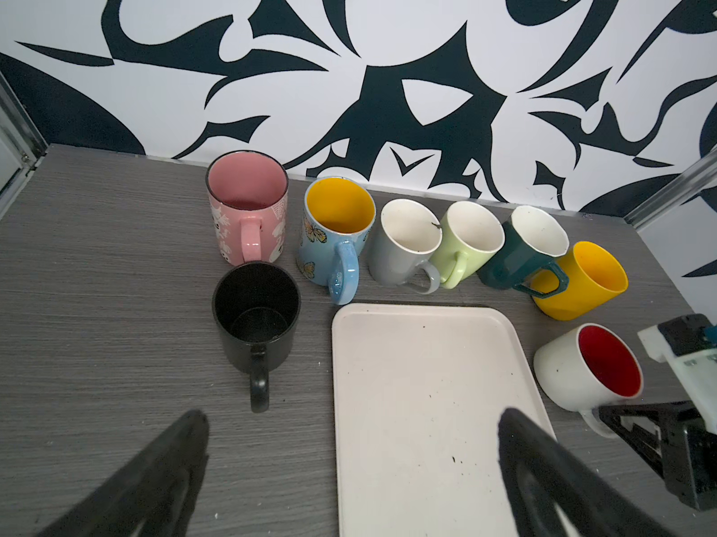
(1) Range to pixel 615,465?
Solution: 39.8 centimetres
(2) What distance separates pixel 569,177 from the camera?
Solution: 63.8 centimetres
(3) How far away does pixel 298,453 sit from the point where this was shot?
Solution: 30.9 centimetres
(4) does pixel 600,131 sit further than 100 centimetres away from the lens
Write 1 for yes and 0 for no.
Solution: 0
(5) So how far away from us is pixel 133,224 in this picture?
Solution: 38.6 centimetres
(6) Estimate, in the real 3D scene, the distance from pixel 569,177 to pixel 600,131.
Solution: 9.7 centimetres
